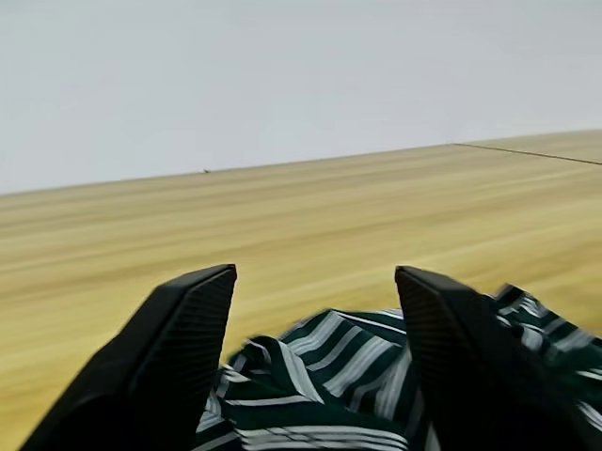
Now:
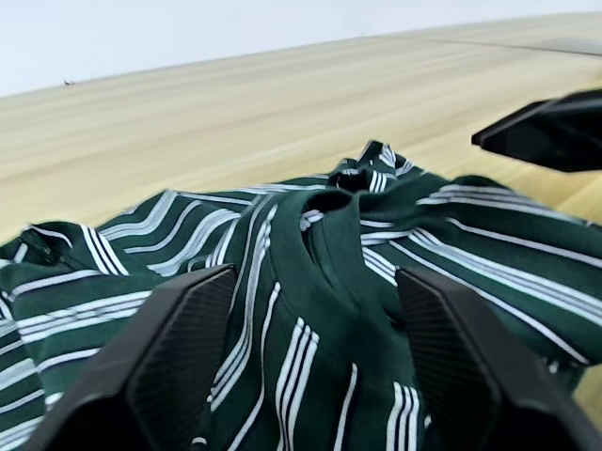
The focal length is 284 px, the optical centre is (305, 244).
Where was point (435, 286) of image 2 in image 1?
on the gripper
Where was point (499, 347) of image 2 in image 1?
on the gripper
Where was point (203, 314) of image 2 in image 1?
on the gripper
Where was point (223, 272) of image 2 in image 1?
on the gripper
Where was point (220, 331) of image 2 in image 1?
on the gripper
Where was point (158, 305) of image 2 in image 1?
on the gripper
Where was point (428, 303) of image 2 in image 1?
on the gripper
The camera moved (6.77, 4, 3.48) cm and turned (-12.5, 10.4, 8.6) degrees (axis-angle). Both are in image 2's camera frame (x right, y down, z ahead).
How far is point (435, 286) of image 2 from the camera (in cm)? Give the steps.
Match in image 1: it moves with the camera, so can't triangulate
Estimated depth: about 7.3 cm
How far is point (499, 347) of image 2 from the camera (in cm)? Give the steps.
Match in image 1: it moves with the camera, so can't triangulate
Estimated depth: about 5.5 cm
